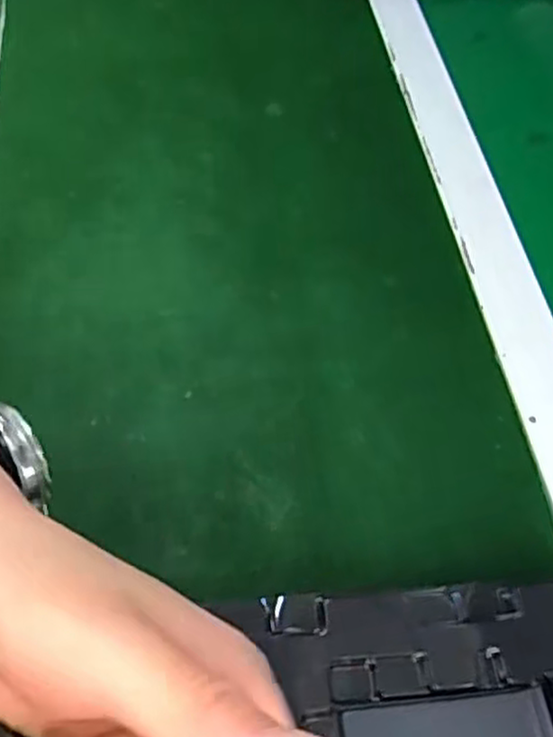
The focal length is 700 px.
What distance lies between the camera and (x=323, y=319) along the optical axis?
1.322 ft

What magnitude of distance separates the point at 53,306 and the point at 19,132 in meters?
0.150

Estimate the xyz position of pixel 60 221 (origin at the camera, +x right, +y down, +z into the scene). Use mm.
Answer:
(-131, -89, 414)

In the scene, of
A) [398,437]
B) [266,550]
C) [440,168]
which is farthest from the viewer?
[440,168]

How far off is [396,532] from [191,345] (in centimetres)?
14.5

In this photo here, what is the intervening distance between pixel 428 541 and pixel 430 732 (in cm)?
9.7

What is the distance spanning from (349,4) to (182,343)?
339 mm

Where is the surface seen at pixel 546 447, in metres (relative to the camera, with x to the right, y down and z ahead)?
(0.141, 0.040, 0.373)

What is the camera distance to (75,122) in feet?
1.516

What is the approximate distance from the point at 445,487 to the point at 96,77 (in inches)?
14.72

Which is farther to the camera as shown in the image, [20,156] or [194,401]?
[20,156]

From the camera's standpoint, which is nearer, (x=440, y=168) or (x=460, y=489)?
(x=460, y=489)

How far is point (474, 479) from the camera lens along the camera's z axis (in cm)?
36.7

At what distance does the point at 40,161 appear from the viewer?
442 mm

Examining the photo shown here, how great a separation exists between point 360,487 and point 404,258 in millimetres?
144

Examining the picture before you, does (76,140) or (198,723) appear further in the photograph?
(76,140)

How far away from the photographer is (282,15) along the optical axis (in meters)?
0.535

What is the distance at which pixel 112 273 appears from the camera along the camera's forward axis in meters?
0.401

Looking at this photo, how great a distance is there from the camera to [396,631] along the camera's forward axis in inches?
10.98

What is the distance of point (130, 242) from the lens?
412 millimetres

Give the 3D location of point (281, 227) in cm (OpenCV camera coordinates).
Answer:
(0.3, -8.8, 43.0)

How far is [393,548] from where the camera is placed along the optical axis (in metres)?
0.347

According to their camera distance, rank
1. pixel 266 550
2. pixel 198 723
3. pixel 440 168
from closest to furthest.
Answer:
1. pixel 198 723
2. pixel 266 550
3. pixel 440 168
